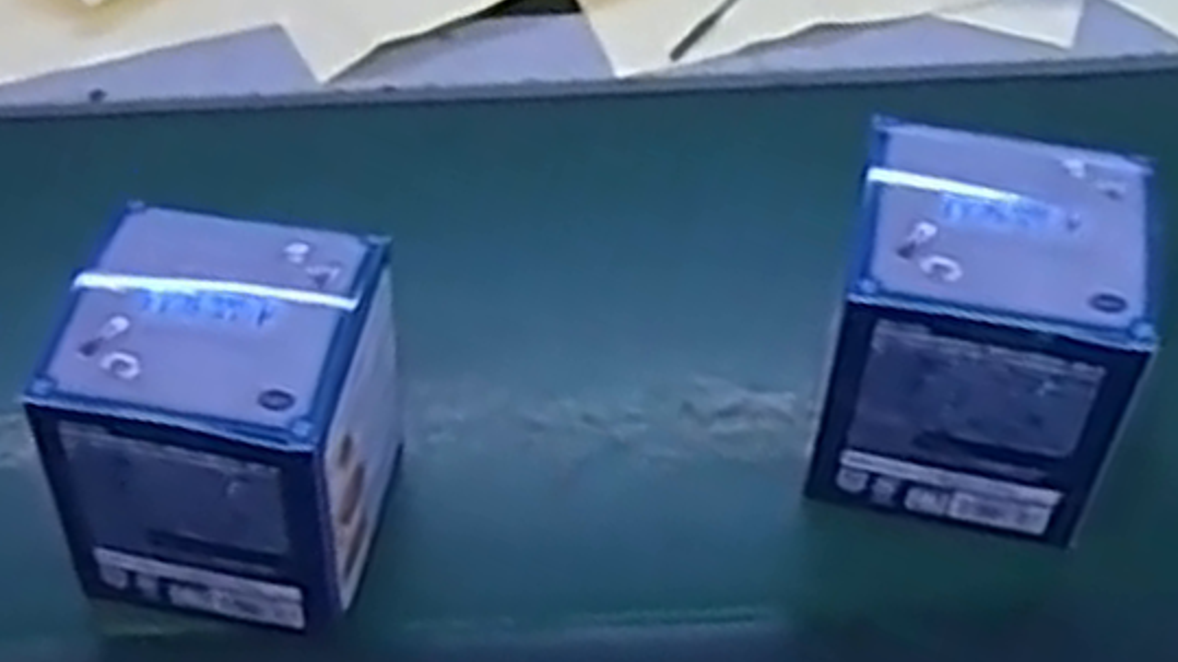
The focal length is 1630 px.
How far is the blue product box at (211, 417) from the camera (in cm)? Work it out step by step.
Endpoints: (211, 214), (211, 616)
Physical span ≈ 11.7 cm
Apparent span = 616 − 214 = 402 px
Distance from the camera = focal length × physical span ÷ apparent span = 1630 × 11.7 ÷ 402 = 47.4 cm
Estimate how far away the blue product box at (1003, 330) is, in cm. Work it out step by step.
Endpoints: (1033, 140), (960, 526)
Physical span ≈ 11.9 cm
Apparent span = √((1033 − 960)² + (526 − 140)²) = 393 px
Distance from the camera = focal length × physical span ÷ apparent span = 1630 × 11.9 ÷ 393 = 49.4 cm
